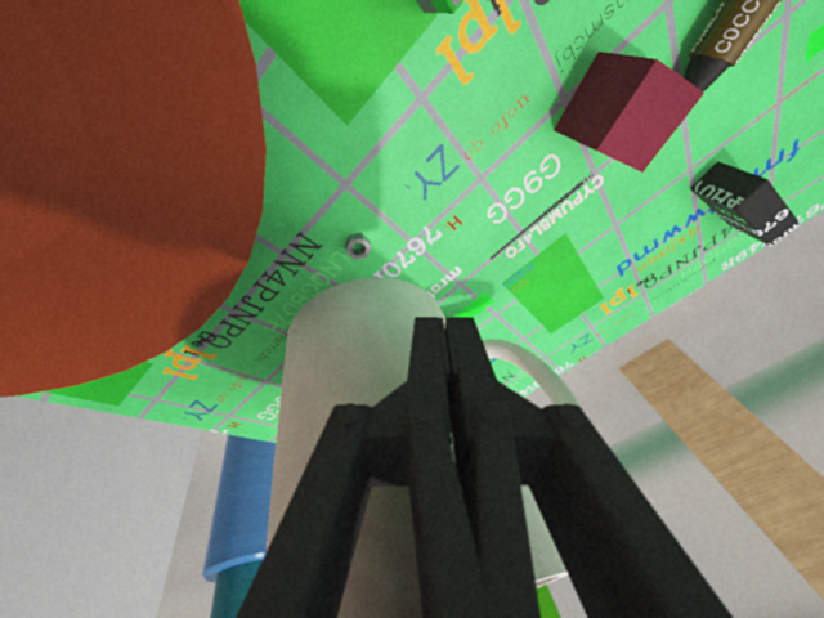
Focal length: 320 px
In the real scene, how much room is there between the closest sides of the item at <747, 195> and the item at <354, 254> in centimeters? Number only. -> 17
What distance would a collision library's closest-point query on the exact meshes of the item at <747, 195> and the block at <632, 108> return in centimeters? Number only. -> 7
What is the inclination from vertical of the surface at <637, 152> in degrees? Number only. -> 90
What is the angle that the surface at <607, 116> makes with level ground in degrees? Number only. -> 90
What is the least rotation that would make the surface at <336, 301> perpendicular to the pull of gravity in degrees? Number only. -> 87
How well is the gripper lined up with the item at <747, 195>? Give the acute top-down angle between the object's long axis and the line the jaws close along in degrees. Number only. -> 28
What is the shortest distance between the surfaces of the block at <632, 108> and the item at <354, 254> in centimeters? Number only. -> 9
